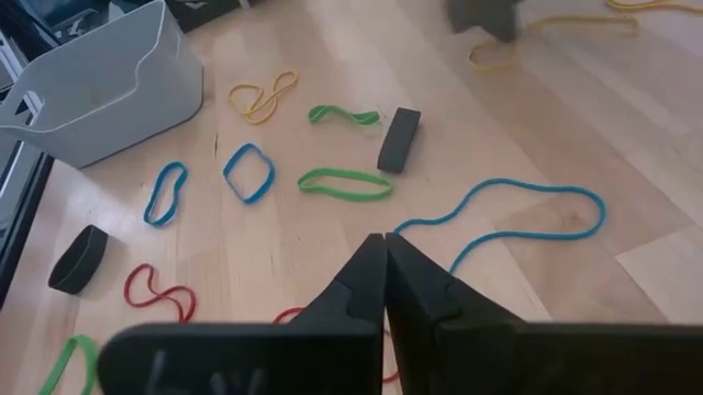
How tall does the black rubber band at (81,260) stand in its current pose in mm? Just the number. 19
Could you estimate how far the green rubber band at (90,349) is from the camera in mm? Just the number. 271
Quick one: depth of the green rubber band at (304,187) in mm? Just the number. 296
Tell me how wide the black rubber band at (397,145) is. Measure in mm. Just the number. 21
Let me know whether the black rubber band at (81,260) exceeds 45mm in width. no
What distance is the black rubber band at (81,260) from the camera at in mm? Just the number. 304
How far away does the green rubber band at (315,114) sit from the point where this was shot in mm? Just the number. 342
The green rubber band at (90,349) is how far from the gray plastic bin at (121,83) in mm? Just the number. 356
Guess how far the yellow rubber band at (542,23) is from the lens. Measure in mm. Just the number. 322
